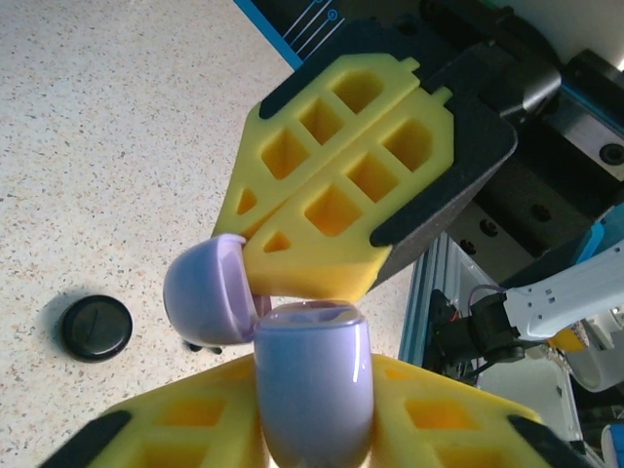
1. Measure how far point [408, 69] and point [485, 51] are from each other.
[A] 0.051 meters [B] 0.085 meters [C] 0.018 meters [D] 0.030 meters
C
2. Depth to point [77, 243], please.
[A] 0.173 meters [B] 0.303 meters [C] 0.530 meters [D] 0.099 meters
B
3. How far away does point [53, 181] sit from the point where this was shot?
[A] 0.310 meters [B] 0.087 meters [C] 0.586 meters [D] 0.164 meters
A
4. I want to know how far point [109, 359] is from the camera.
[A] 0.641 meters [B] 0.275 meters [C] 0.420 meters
B
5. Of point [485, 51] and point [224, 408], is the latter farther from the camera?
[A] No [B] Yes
A
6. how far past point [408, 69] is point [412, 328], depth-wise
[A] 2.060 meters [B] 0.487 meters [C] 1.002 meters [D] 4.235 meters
B
